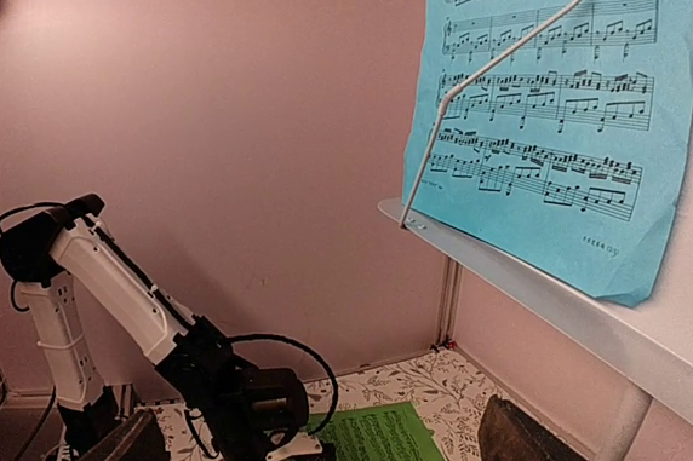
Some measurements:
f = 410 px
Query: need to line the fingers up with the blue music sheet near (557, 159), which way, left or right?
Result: right
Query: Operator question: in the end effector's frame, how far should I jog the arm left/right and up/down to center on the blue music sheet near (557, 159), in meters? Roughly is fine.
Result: 0.12 m right, 0.04 m up
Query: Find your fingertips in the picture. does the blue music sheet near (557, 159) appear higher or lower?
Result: higher
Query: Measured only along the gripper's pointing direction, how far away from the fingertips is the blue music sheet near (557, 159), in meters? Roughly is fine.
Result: 0.12 m
